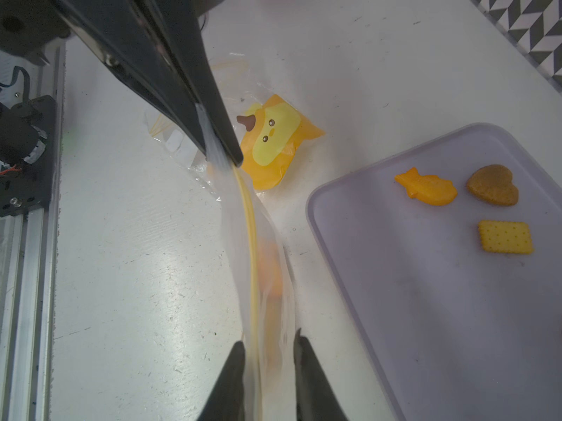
which way does the fish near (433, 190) move in the image to get to the lilac tray near (459, 313), up or down?
Answer:
Down.
Is the fish farther right than the robot hand? (Y/N)
Answer:
Y.
Say right or left: where is the lilac tray near (459, 313) relative to the gripper jaws in the photo?
Answer:
Right.
